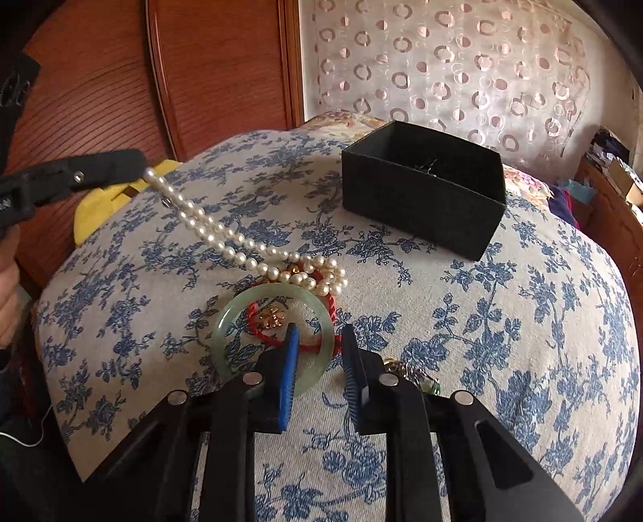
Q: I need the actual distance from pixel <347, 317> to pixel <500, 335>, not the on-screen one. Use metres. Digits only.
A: 0.106
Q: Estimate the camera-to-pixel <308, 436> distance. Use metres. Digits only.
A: 0.103
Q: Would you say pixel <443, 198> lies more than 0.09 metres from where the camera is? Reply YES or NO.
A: YES
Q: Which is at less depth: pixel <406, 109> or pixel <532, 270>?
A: pixel <532, 270>
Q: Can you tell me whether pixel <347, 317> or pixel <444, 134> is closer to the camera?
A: pixel <347, 317>
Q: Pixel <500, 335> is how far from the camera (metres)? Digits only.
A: 0.129
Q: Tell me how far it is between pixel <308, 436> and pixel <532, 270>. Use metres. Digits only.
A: 0.220
